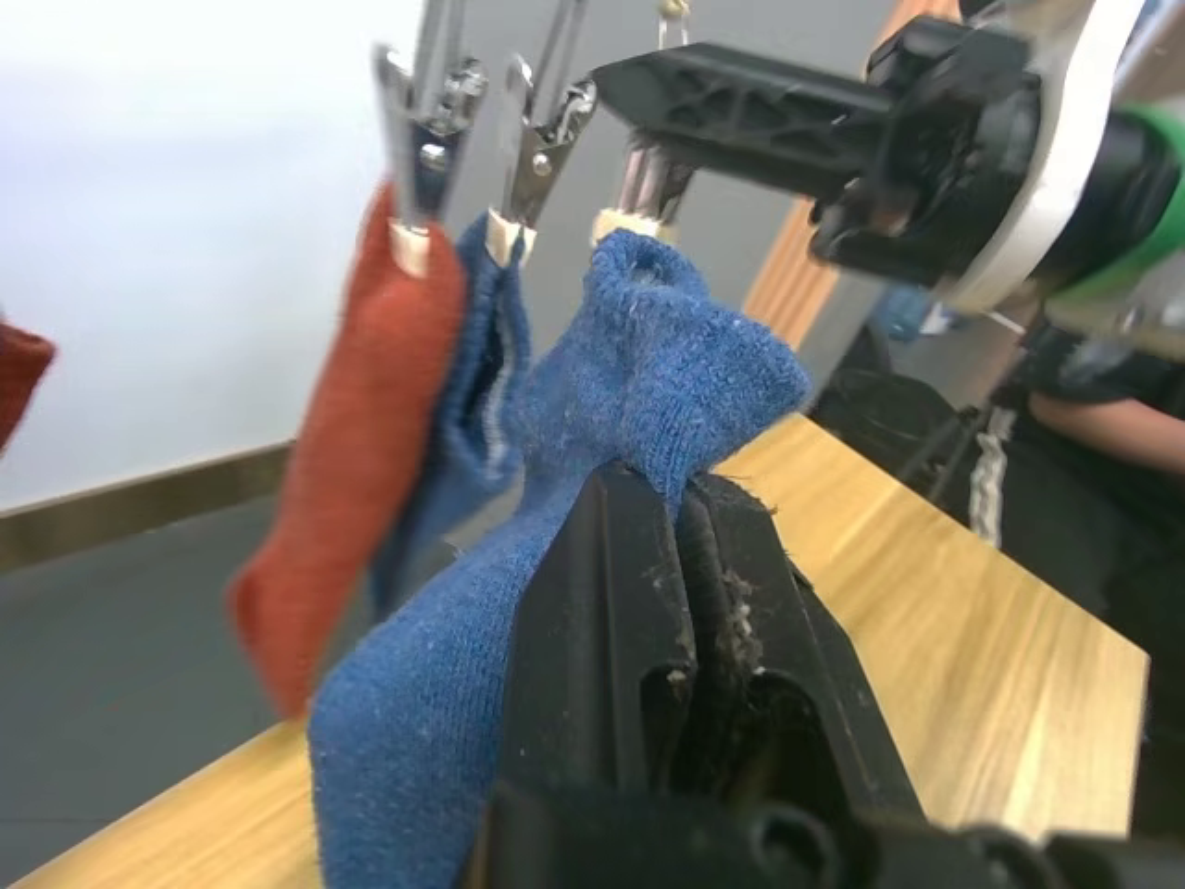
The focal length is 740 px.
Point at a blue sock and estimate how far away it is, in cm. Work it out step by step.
Pixel: (660, 380)
Edges: (321, 846), (714, 303)
Size in the image = sqrt((714 - 321)**2 + (846 - 303)**2) = 670 px
Physical size ~ 8.9 cm
Distance = focal length * physical size / size in the image = 740 * 8.9 / 670 = 9.8 cm
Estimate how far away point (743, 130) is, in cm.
16.0
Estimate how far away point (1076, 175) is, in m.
0.144
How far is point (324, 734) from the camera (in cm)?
9.4
